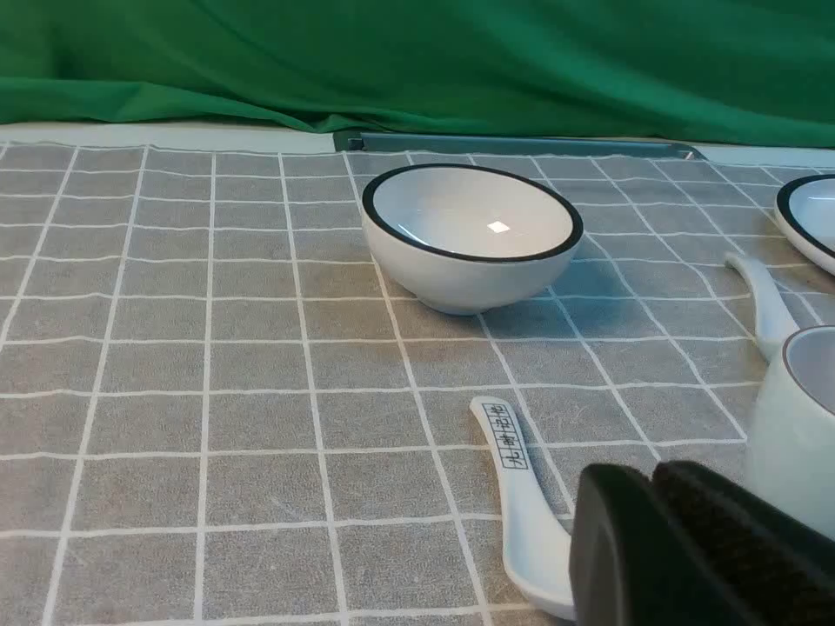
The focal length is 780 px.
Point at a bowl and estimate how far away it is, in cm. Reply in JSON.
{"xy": [470, 229], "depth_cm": 44.7}
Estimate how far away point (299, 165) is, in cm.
56.9
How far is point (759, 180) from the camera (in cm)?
60.4
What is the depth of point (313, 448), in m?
0.33
